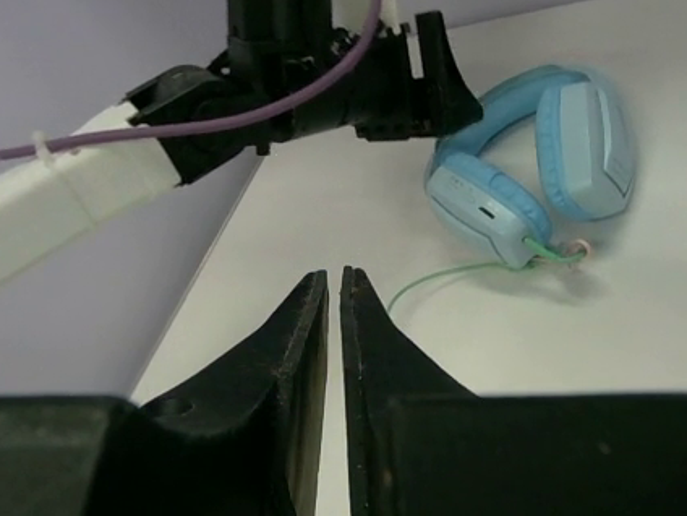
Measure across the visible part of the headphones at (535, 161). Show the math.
Actual size ≈ 16.7 cm
Edges: (438, 216), (624, 112)
Size in the image = √((624 - 438)² + (216 - 112)²) = 213 px
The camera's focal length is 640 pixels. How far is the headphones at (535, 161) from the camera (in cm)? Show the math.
Distance = focal length · actual size / size in the image = 640 · 16.7 / 213 = 50.2 cm
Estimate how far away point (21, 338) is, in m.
0.79
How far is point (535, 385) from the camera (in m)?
0.47
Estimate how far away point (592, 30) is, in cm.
64.3
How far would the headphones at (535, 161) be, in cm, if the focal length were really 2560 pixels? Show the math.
Distance = focal length · actual size / size in the image = 2560 · 16.7 / 213 = 200.7 cm
